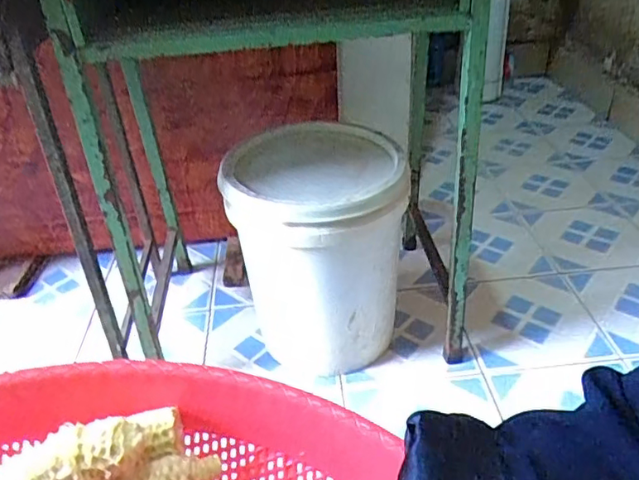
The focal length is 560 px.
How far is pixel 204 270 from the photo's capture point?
1228 mm

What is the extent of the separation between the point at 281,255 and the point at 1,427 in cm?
54.0

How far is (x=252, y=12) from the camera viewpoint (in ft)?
2.432

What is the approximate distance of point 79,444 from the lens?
31.3cm

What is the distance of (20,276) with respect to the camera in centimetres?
122.7

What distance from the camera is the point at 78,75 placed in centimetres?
70.4

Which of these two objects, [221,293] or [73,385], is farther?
[221,293]

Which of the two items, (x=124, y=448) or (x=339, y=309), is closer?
(x=124, y=448)

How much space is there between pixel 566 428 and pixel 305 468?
0.166m

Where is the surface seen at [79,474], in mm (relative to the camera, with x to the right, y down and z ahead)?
(-132, 129, 309)

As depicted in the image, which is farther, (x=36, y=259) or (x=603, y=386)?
(x=36, y=259)

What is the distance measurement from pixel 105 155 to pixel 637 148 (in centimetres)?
140.4

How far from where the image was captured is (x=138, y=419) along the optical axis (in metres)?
0.354

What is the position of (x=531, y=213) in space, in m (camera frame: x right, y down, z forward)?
(0.501, -0.064, 1.329)

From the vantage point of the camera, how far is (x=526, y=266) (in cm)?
119.5

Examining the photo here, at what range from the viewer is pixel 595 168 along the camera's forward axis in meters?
1.483

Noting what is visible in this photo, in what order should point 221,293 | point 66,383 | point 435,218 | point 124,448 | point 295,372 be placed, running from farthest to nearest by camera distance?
point 435,218 > point 221,293 > point 295,372 > point 66,383 > point 124,448

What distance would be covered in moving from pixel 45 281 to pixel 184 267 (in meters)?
0.303

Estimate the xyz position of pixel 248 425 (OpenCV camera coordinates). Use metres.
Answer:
(-0.046, 0.122, 0.369)

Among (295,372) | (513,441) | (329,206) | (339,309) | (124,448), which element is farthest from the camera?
(295,372)

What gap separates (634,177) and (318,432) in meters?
1.395

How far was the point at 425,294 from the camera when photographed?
1.149m

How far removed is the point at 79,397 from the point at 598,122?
1.695 meters
